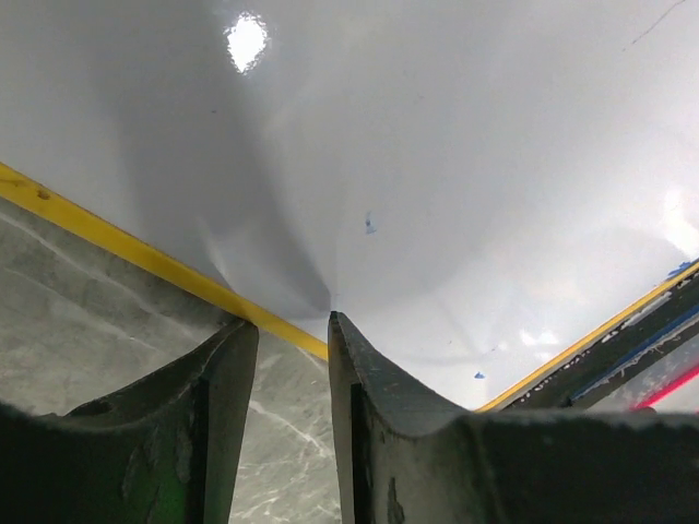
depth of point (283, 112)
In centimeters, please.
Its depth is about 10.3 cm.

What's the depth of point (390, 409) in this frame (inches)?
Around 3.0 in.

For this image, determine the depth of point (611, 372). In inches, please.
Roughly 14.2 in from the viewpoint.

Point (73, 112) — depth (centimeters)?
Estimated at 8.3 cm.

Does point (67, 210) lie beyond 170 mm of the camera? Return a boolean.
false

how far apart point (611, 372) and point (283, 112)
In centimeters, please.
I get 34.7 cm.

